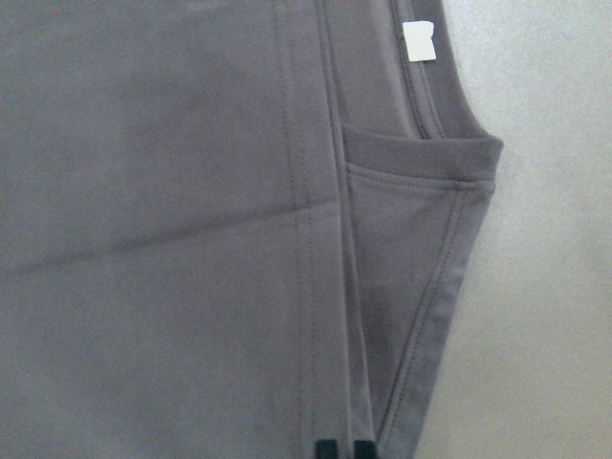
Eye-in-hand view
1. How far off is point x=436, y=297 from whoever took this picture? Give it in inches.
7.2 in
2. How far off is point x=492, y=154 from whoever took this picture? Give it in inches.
7.4 in
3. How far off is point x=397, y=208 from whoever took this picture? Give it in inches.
7.5 in
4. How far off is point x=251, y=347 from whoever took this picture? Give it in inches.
7.4 in
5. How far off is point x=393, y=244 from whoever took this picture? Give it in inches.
7.4 in
